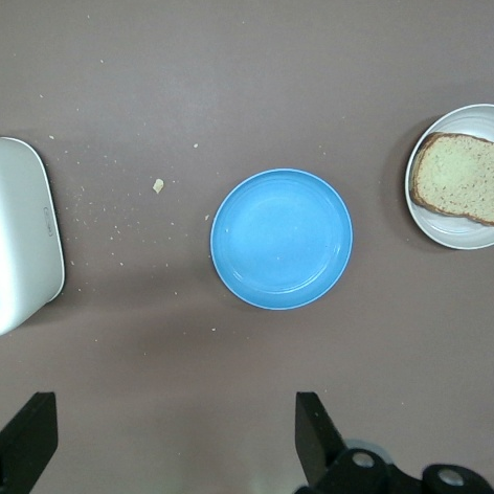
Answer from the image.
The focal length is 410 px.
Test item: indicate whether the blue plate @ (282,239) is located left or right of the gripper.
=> right
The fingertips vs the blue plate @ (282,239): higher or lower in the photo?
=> lower
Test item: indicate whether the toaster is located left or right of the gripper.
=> left
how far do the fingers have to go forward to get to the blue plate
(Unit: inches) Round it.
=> 17
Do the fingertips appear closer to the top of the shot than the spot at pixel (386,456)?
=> yes
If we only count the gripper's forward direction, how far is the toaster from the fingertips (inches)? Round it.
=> 11
